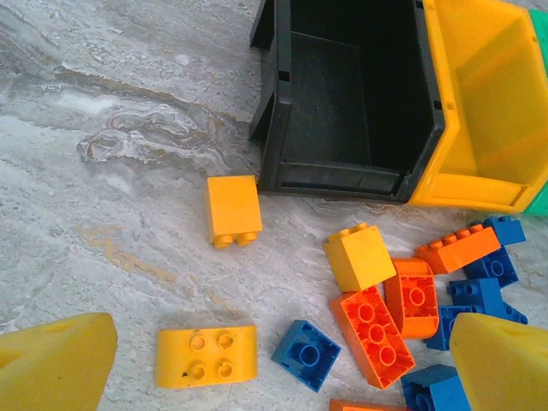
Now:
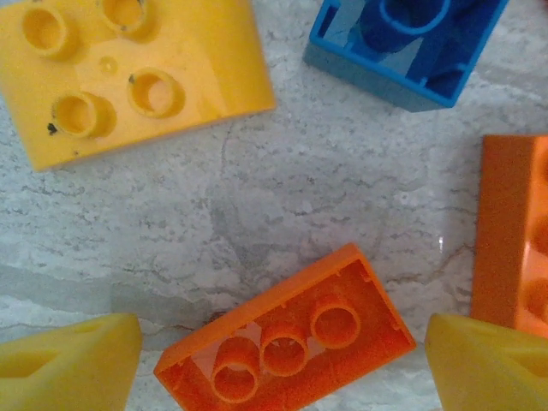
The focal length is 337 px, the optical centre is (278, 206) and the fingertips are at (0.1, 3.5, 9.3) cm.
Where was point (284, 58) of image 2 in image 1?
[262, 354]
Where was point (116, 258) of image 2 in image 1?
out of view
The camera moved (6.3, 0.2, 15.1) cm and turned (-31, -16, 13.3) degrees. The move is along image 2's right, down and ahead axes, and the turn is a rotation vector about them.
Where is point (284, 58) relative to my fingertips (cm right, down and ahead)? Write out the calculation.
In image 1: (262, 354)
Lens distortion: small
Without the rotation = (262, 354) rotated by (31, 16, -13.3) degrees = (369, 154)
Parallax in y = 154 - 58 = 96 px
Pixels from centre = 154 - 206 = -52 px
Depth = (focal length * move down - pixels from centre * move ahead) / parallax = (337 * 0.2 - (-52) * 15.1) / 96 = (67.4 - (-785.2)) / 96 = 852.6 / 96 = 8.9 cm
Right of the camera = (x - centre x) * depth / focal length = (284 - 278) * 8.9 / 337 = 0.2 cm
Down from the camera = (y - centre y) * depth / focal length = (58 - 206) * 8.9 / 337 = -3.9 cm
Offset = (right, down, depth) - fingertips = (0.2, -3.9, 8.9) - (0.1, 3.5, 9.3) = (0.1, -7.4, -0.4) cm
Between the fingers? no
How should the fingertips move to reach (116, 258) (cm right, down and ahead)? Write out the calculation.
In image 1: out of view, so can't triangulate
Estimated depth ~ 9.6 cm
Right of the camera = (x - centre x) * depth / focal length = (116 - 278) * 9.6 / 337 = -4.6 cm
Down from the camera = (y - centre y) * depth / focal length = (258 - 206) * 9.6 / 337 = 1.5 cm
Offset = (right, down, depth) - fingertips = (-4.6, 1.5, 9.6) - (0.1, 3.5, 9.3) = (-4.7, -2.0, 0.3) cm
Between the fingers? maybe
